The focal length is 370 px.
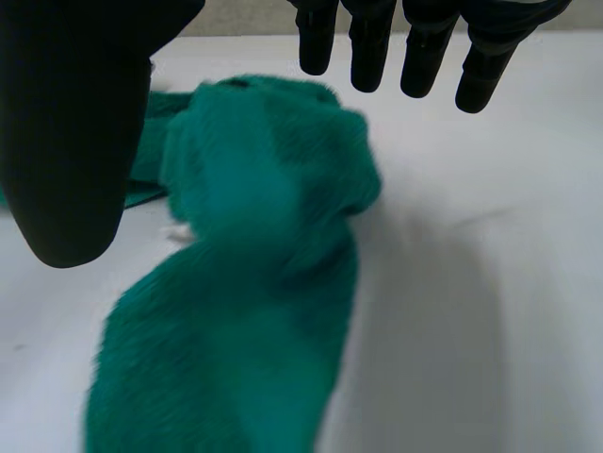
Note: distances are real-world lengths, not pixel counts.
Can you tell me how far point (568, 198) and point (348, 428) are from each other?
0.20 metres

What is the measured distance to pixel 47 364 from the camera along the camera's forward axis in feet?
0.68

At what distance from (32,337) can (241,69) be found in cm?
47.6

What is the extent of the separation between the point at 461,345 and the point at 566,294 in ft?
0.21

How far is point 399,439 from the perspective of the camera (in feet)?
0.48

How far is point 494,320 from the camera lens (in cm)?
17.8

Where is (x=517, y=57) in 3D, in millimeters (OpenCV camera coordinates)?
(284, -215, 475)

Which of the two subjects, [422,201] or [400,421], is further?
[422,201]

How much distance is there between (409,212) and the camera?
244 mm

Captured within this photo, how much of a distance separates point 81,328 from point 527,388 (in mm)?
235

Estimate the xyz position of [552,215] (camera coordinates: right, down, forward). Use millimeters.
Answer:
(158, -5, 228)

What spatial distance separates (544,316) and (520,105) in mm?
256

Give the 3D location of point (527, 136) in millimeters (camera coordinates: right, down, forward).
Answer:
(189, -72, 304)

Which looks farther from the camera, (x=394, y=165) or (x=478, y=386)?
(x=394, y=165)

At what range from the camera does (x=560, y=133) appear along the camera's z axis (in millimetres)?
303

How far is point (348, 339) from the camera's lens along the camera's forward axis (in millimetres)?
180

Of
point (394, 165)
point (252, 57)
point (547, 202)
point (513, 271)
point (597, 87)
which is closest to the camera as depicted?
point (513, 271)

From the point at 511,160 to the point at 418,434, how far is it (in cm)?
21.8

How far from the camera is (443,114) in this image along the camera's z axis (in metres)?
0.35

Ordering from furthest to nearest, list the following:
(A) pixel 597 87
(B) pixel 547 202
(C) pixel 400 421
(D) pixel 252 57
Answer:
(D) pixel 252 57 > (A) pixel 597 87 > (B) pixel 547 202 > (C) pixel 400 421

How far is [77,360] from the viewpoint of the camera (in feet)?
0.67

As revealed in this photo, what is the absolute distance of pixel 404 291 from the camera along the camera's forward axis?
0.645 ft

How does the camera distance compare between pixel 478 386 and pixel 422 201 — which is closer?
pixel 478 386
